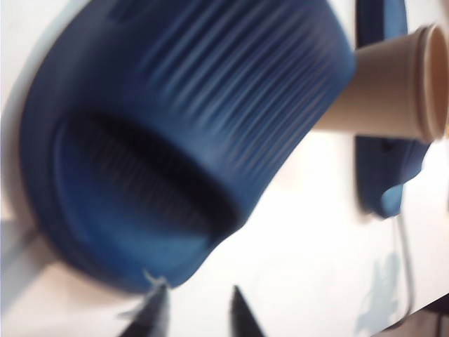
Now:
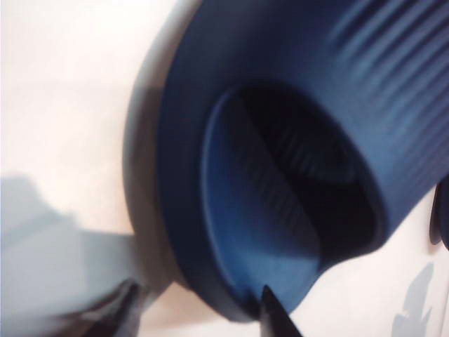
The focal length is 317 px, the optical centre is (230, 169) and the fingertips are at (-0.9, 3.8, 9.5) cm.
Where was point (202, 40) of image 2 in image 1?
[50, 78]
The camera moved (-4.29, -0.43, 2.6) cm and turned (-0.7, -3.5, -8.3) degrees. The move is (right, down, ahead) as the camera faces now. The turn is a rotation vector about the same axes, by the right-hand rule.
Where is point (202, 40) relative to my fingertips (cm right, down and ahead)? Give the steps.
Match in image 1: (50, 78)
Lens distortion: small
Without the rotation = (50, 78) rotated by (0.7, 3.5, 8.3) degrees = (89, 54)
Shift in x = 89 − 202 = -113 px
Pixels from centre = 89 − 230 = -141 px
Depth = (focal length × move right − pixels from centre × move ahead) / shift = (317 × (-4.29) − (-141) × 2.6) / (-113) = (-1359.93 − (-366.6)) / (-113) = -993.33 / (-113) = 8.8 cm
Right of the camera = (x − centre x) × depth / focal length = (202 − 230) × 8.8 / 317 = -0.8 cm
Down from the camera = (y − centre y) × depth / focal length = (40 − 169) × 8.8 / 317 = -3.6 cm
From the fingertips = (right, down, depth) − fingertips = (-0.8, -3.6, 8.8) − (-0.9, 3.8, 9.5) = (0.1, -7.4, -0.7) cm
Is that point where the fingertips would close? no
